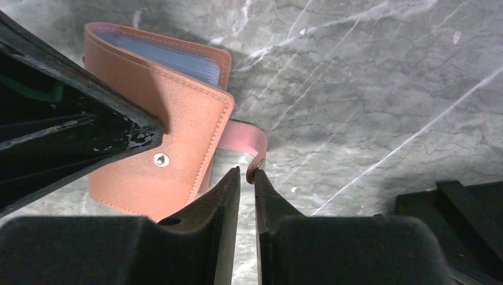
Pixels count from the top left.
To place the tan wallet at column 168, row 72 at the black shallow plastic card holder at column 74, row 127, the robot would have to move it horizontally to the left in the image.
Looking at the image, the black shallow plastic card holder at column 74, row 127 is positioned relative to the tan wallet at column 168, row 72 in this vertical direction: down.
